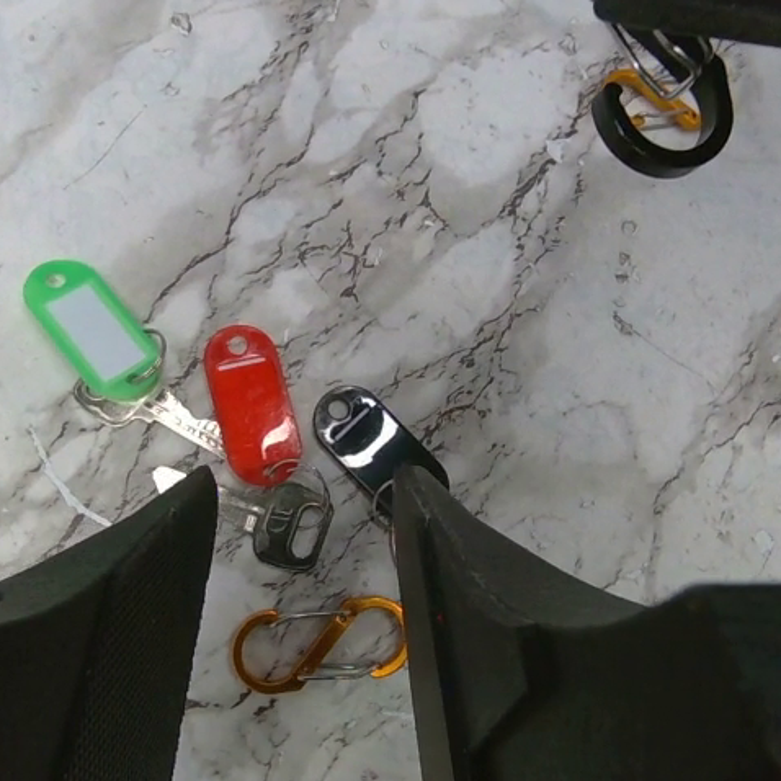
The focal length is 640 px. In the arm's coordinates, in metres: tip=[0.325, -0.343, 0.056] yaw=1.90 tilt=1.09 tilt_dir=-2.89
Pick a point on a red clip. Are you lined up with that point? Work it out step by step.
Red clip: pixel (240, 360)
Where the gripper would land if lowered vertically: (291, 491)
Offset right in the image: about -0.015 m
Offset up in the image: about 0.039 m
Image right, in the arm's axes = (cos(yaw), sin(yaw)) = (cos(1.90), sin(1.90)) = (-0.323, 0.946)
Image up, in the arm's axes = (-sin(yaw), cos(yaw)) = (-0.946, -0.323)
Move = offset right * image right + offset up * image up = -0.015 * (-0.323, 0.946) + 0.039 * (-0.946, -0.323) = (-0.032, -0.027) m
New position = tip + move = (0.325, -0.343) + (-0.032, -0.027) = (0.293, -0.370) m
Length of the move = sqrt((-0.032)^2 + (-0.027)^2) = 0.042 m
Lined up (within 0.02 m)? 0.042 >= 0.02, so no
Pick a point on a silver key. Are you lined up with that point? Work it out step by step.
Silver key: pixel (160, 409)
Where the gripper would land if lowered vertically: (291, 491)
Offset right in the image: about -0.038 m
Offset up in the image: about 0.024 m
Image right, in the arm's axes = (cos(yaw), sin(yaw)) = (cos(1.90), sin(1.90)) = (-0.323, 0.946)
Image up, in the arm's axes = (-sin(yaw), cos(yaw)) = (-0.946, -0.323)
Move = offset right * image right + offset up * image up = -0.038 * (-0.323, 0.946) + 0.024 * (-0.946, -0.323) = (-0.010, -0.044) m
New position = tip + move = (0.325, -0.343) + (-0.010, -0.044) = (0.315, -0.387) m
Length of the move = sqrt((-0.010)^2 + (-0.044)^2) = 0.045 m
Lined up (within 0.02 m)? 0.045 >= 0.02, so no
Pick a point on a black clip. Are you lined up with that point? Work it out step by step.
Black clip: pixel (687, 58)
Where the gripper would land if lowered vertically: (291, 491)
Offset right in the image: about 0.050 m
Offset up in the image: about 0.058 m
Image right, in the arm's axes = (cos(yaw), sin(yaw)) = (cos(1.90), sin(1.90)) = (-0.323, 0.946)
Image up, in the arm's axes = (-sin(yaw), cos(yaw)) = (-0.946, -0.323)
Move = offset right * image right + offset up * image up = 0.050 * (-0.323, 0.946) + 0.058 * (-0.946, -0.323) = (-0.071, 0.029) m
New position = tip + move = (0.325, -0.343) + (-0.071, 0.029) = (0.254, -0.314) m
Length of the move = sqrt((-0.071)^2 + 0.029^2) = 0.077 m
Lined up (within 0.02 m)? 0.077 >= 0.02, so no
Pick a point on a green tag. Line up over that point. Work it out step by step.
Green tag: pixel (118, 358)
Where the gripper would land if lowered vertically: (291, 491)
Offset right in the image: about -0.050 m
Offset up in the image: about 0.037 m
Image right, in the arm's axes = (cos(yaw), sin(yaw)) = (cos(1.90), sin(1.90)) = (-0.323, 0.946)
Image up, in the arm's axes = (-sin(yaw), cos(yaw)) = (-0.946, -0.323)
Move = offset right * image right + offset up * image up = -0.050 * (-0.323, 0.946) + 0.037 * (-0.946, -0.323) = (-0.019, -0.059) m
New position = tip + move = (0.325, -0.343) + (-0.019, -0.059) = (0.306, -0.402) m
Length of the move = sqrt((-0.019)^2 + (-0.059)^2) = 0.062 m
Lined up before moving (within 0.02 m)? 0.062 >= 0.02, so no
